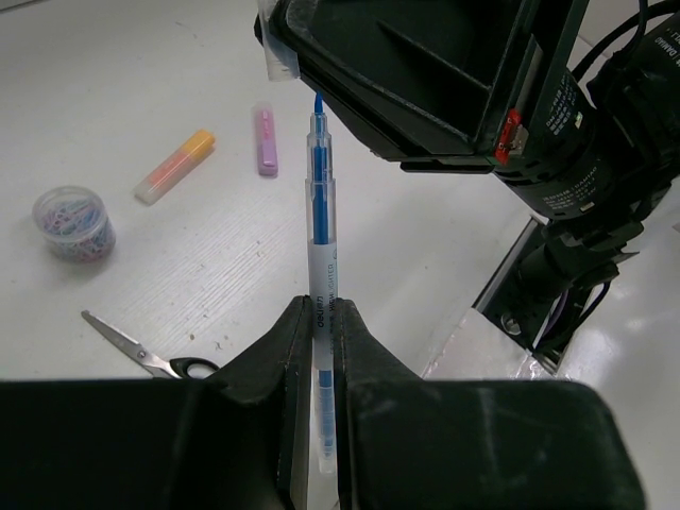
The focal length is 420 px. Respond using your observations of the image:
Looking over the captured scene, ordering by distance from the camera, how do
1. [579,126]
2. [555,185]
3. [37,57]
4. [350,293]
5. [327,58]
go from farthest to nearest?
[37,57] → [350,293] → [555,185] → [579,126] → [327,58]

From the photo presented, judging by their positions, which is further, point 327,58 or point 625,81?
point 625,81

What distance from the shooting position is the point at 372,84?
13.4 centimetres

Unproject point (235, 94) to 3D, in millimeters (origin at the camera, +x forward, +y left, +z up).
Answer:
(572, 149, 231)

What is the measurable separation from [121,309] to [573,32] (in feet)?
1.356

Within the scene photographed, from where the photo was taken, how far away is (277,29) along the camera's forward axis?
12.0cm

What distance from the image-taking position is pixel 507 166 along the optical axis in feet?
0.661

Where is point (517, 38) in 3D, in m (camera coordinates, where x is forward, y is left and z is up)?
(0.152, -0.065, 0.082)

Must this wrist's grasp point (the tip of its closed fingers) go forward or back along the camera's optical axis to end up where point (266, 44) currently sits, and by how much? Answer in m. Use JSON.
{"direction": "back", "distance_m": 0.025}

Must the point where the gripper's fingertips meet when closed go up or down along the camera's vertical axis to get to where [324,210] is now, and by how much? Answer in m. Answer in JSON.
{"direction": "up", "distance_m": 0.032}

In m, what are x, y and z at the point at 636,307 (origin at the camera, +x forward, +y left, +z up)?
(0.585, -0.418, -0.066)

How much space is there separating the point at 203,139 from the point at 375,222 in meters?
0.235

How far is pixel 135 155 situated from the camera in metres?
0.485

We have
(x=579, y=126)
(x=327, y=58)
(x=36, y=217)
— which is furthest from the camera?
(x=36, y=217)

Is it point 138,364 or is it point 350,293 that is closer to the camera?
point 138,364

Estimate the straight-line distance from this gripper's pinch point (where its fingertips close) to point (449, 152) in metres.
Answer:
0.074

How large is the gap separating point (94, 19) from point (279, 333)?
0.665m

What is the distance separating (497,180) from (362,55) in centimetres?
55.9

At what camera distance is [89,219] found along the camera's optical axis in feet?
1.273

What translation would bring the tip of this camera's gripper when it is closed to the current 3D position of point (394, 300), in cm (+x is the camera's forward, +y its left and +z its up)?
(34.1, -6.7, -3.0)

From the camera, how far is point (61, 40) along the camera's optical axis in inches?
21.04

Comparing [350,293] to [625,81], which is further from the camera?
[350,293]

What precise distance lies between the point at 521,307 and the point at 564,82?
1.306ft

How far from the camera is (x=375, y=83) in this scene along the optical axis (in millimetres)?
137

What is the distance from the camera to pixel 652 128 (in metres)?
0.193

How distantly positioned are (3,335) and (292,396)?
41.5 centimetres

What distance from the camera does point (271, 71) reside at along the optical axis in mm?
131
